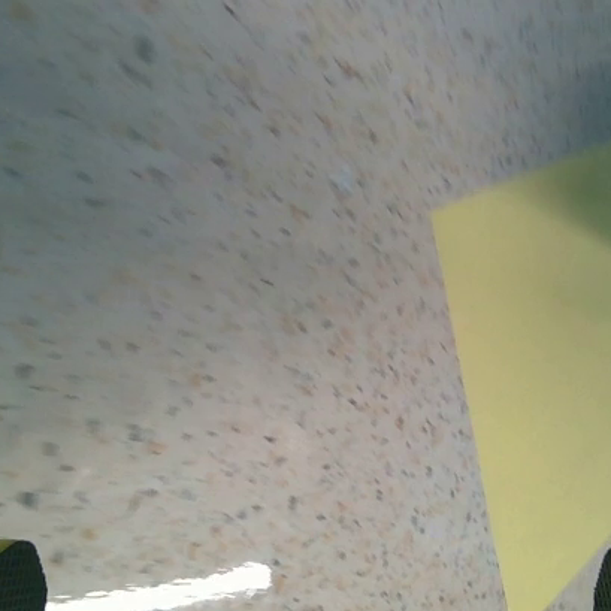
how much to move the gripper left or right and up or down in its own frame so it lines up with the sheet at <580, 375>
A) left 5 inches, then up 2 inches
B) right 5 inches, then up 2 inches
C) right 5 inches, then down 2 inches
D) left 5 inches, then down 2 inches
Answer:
C
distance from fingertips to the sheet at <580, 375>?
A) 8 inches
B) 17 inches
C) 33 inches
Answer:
A
